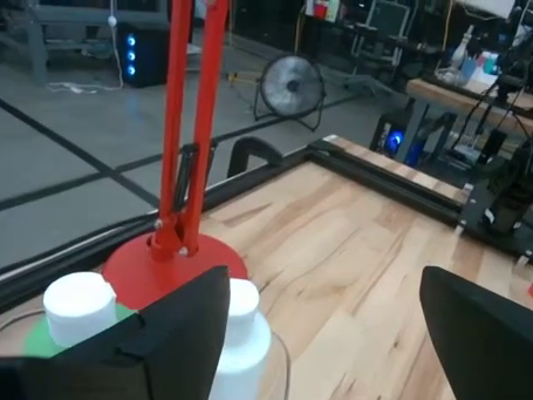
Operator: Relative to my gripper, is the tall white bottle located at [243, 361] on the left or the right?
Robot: Looks like left.
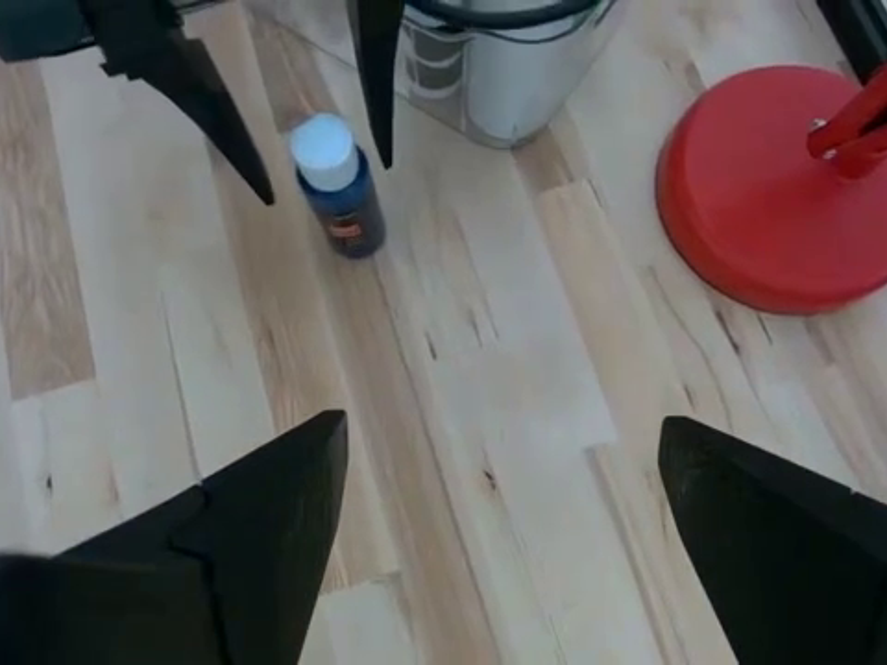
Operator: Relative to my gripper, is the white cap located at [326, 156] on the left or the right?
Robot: Looks like left.
